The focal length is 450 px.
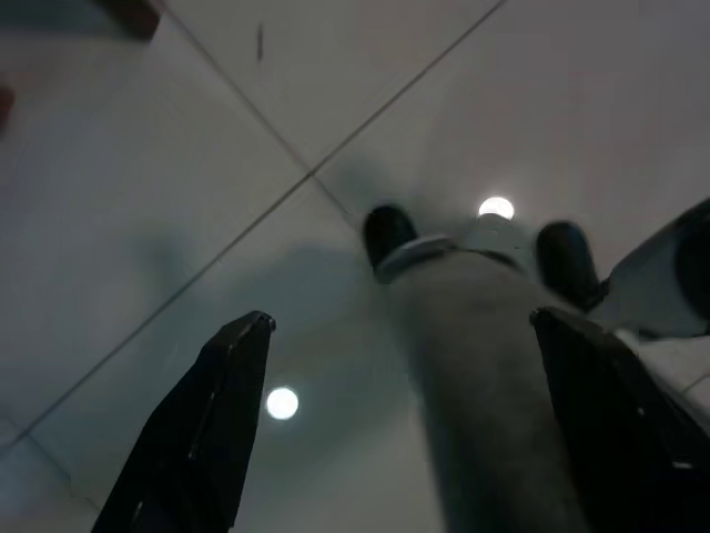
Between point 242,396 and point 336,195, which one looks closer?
point 242,396

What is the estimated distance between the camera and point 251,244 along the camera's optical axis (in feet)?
1.979

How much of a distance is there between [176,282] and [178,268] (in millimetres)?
20

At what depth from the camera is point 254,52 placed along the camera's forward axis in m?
0.566

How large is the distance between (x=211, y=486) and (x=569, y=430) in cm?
6.8

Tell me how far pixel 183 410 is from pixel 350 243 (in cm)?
53.0

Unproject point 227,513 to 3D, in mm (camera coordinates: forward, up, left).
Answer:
(77, -43, 23)

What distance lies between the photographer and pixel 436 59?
0.567 metres

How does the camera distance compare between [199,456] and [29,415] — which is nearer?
[199,456]

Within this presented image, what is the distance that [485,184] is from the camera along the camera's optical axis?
582 mm

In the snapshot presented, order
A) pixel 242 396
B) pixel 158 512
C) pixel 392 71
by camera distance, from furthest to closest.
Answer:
1. pixel 392 71
2. pixel 242 396
3. pixel 158 512

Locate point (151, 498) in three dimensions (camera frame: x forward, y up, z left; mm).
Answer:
(63, -33, 30)

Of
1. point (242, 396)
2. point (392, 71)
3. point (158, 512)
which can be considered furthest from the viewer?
point (392, 71)

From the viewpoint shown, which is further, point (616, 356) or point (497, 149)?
point (497, 149)

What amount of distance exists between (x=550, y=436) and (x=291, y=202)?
53.0 cm

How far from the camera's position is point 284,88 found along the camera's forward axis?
1.877ft

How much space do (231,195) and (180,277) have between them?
13.1 centimetres

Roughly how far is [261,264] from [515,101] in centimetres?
39.1

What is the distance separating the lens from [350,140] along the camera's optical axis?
1.907 feet

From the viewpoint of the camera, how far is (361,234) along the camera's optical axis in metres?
0.599

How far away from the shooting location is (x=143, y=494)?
0.205ft

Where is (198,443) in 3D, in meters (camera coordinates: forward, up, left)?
(0.070, -0.028, 0.026)

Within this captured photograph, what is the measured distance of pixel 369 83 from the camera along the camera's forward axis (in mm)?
571
